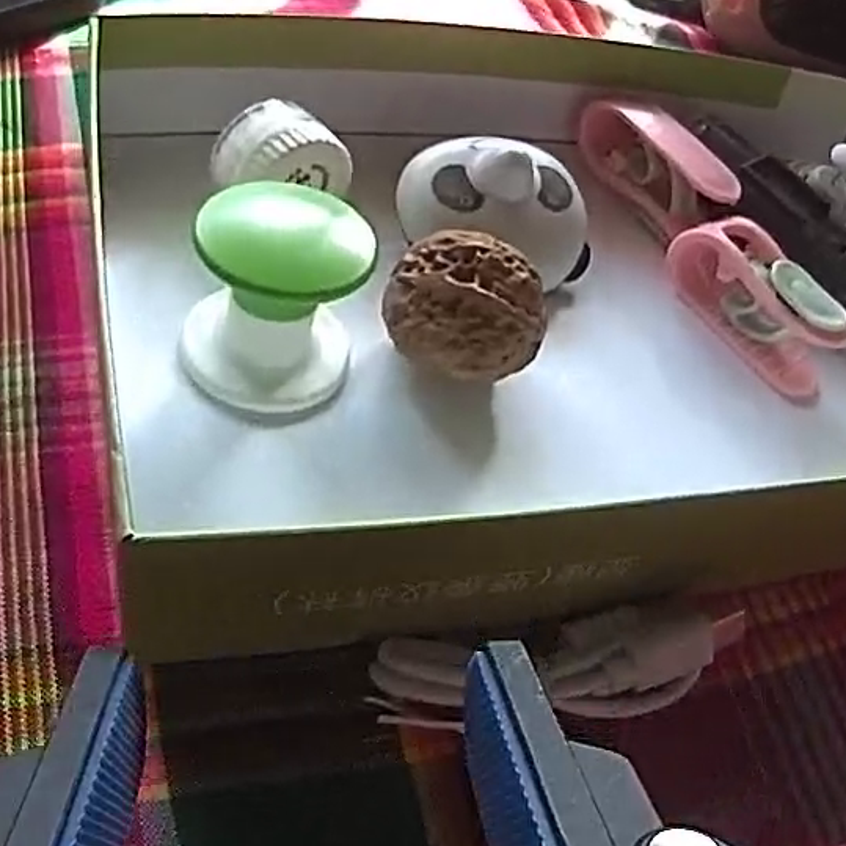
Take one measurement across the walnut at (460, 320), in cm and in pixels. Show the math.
Real size ≈ 2.8 cm
Edges: (443, 374), (489, 236)
Apparent size = sqrt((489 - 443)^2 + (374 - 236)^2) = 145 px
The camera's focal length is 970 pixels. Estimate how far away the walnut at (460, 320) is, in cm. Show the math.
Depth = focal length * real size / apparent size = 970 * 2.8 / 145 = 18.7 cm
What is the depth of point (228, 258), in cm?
16.3
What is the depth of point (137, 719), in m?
0.12
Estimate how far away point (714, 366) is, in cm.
21.1
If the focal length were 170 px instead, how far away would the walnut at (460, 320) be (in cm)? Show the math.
Depth = focal length * real size / apparent size = 170 * 2.8 / 145 = 3.3 cm
